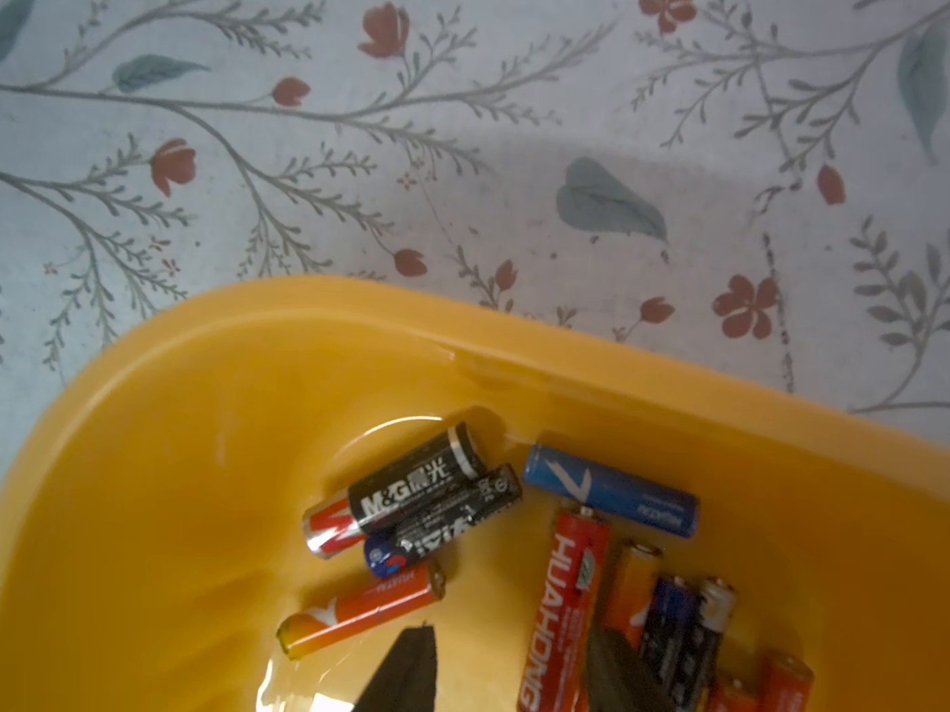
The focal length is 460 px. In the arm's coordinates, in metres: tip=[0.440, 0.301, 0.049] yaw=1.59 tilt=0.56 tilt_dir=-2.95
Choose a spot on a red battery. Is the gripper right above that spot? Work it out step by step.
Red battery: pixel (564, 618)
Spot straight below the gripper: (523, 609)
Offset right in the picture: about 0.011 m
Offset up in the picture: about 0.003 m
Picture right, in the arm's axes = (cos(yaw), sin(yaw)) = (cos(1.59), sin(1.59)) = (-0.019, 1.000)
Picture up, in the arm's axes = (-sin(yaw), cos(yaw)) = (-1.000, -0.019)
Move = offset right * picture right + offset up * picture up = 0.011 * (-0.019, 1.000) + 0.003 * (-1.000, -0.019) = (-0.003, 0.011) m
New position = tip + move = (0.440, 0.301) + (-0.003, 0.011) = (0.437, 0.312) m
Length of the move = sqrt((-0.003)^2 + 0.011^2) = 0.011 m
Lined up (within 0.02 m)? 0.011 < 0.02, so yes
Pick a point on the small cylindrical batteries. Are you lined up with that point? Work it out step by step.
Small cylindrical batteries: pixel (421, 485)
Spot straight below the gripper: (523, 609)
Offset right in the picture: about -0.024 m
Offset up in the picture: about 0.031 m
Picture right, in the arm's axes = (cos(yaw), sin(yaw)) = (cos(1.59), sin(1.59)) = (-0.019, 1.000)
Picture up, in the arm's axes = (-sin(yaw), cos(yaw)) = (-1.000, -0.019)
Move = offset right * picture right + offset up * picture up = -0.024 * (-0.019, 1.000) + 0.031 * (-1.000, -0.019) = (-0.031, -0.025) m
New position = tip + move = (0.440, 0.301) + (-0.031, -0.025) = (0.409, 0.276) m
Length of the move = sqrt((-0.031)^2 + (-0.025)^2) = 0.040 m
Lined up (within 0.02 m)? 0.040 >= 0.02, so no
